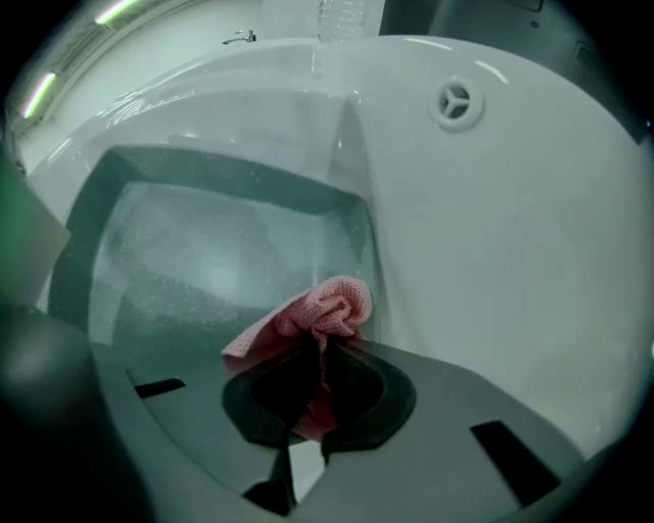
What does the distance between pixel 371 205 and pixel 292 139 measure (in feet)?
0.302

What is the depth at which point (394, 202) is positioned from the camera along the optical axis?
8.8cm

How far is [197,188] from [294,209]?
0.256 ft

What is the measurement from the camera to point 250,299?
0.313 feet

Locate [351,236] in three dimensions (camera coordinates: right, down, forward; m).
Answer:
(0.020, -0.018, 0.118)

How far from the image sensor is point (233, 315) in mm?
87

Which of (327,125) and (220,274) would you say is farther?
(327,125)

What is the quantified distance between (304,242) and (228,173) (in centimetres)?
7.5

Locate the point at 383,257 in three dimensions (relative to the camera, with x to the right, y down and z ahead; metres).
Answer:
(0.041, -0.001, 0.104)

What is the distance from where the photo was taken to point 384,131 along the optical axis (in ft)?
0.264

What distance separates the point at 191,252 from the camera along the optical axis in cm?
8.2

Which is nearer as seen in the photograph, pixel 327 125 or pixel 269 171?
pixel 269 171

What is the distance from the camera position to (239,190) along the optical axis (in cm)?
10.0

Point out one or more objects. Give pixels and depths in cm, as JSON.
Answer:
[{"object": "crumpled pink scrubber", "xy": [324, 312], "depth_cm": 9.8}]

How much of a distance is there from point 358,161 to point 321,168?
0.141 feet

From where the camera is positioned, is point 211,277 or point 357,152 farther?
point 357,152

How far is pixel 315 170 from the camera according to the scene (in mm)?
140

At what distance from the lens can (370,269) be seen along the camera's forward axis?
0.106m
